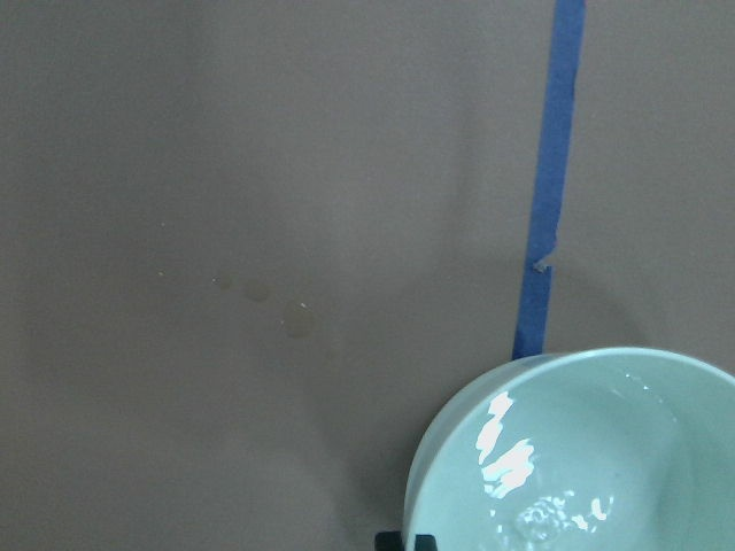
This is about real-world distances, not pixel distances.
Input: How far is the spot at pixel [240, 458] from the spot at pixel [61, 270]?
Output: That's roughly 0.084 m.
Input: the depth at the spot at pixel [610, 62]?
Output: Looks like 0.169 m.
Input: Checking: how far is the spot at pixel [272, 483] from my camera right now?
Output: Roughly 0.179 m from the viewpoint.
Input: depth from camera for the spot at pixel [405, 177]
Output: Approximately 0.170 m.
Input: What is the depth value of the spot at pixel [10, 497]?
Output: The depth is 0.176 m.
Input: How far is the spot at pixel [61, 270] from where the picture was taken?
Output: 0.168 m from the camera.
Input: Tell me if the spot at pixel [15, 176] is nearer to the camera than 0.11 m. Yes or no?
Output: no
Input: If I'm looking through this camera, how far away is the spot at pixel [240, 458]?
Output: Looks like 0.178 m.
